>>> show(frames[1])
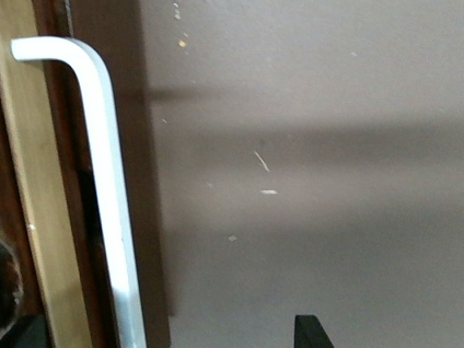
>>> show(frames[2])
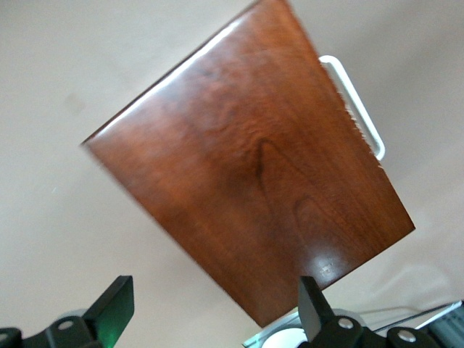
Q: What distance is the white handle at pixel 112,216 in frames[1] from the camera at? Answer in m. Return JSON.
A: {"estimate_m": 0.161}
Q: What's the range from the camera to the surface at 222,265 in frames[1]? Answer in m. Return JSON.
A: {"estimate_m": 0.338}
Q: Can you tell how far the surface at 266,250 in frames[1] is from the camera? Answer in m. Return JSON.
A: {"estimate_m": 0.331}
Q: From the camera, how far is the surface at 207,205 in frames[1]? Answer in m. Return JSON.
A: {"estimate_m": 0.325}
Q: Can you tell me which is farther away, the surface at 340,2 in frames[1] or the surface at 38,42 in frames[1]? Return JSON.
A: {"estimate": "surface at 340,2 in frames[1]"}
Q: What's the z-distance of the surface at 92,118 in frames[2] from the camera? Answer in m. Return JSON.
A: {"estimate_m": 0.489}
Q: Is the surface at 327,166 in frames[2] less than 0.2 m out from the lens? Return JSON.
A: {"estimate": false}
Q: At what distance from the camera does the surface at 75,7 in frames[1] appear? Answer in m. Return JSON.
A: {"estimate_m": 0.191}
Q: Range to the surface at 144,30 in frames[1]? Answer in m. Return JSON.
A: {"estimate_m": 0.289}
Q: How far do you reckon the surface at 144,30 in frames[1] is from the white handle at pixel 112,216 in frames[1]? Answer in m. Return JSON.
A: {"estimate_m": 0.174}
